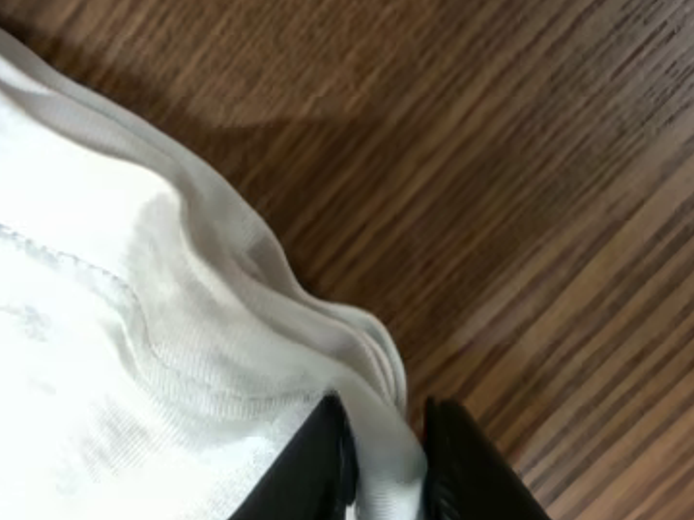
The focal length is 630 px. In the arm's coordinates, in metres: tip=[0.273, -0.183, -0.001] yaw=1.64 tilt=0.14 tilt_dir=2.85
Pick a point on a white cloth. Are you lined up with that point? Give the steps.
White cloth: pixel (62, 352)
Going straight down, the gripper lands at: (389, 425)
Offset right in the image ~ -0.052 m
Offset up in the image ~ 0.009 m
Image right, in the arm's axes = (cos(yaw), sin(yaw)) = (cos(1.64), sin(1.64)) = (-0.069, 0.998)
Image up, in the arm's axes = (-sin(yaw), cos(yaw)) = (-0.998, -0.069)
Move = offset right * image right + offset up * image up = -0.052 * (-0.069, 0.998) + 0.009 * (-0.998, -0.069) = (-0.005, -0.053) m
Target = tip + move = (0.273, -0.183) + (-0.005, -0.053) = (0.268, -0.236) m
Length of the move = sqrt((-0.005)**2 + (-0.053)**2) = 0.053 m
Lined up (within 0.02 m)? 0.053 >= 0.02, so no
